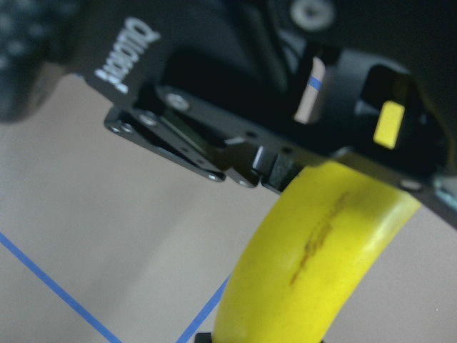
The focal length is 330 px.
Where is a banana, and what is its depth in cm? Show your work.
Position in the image: (314, 271)
Edges: (257, 229), (349, 297)
Span in the image = sqrt((349 - 257)**2 + (297 - 229)**2) = 114 px
True span ~ 3.9 cm
Distance from the camera = focal length * true span / span in the image = 330 * 3.9 / 114 = 11.3 cm
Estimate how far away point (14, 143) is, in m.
0.435
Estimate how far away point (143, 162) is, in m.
0.411
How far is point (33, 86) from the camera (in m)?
0.076
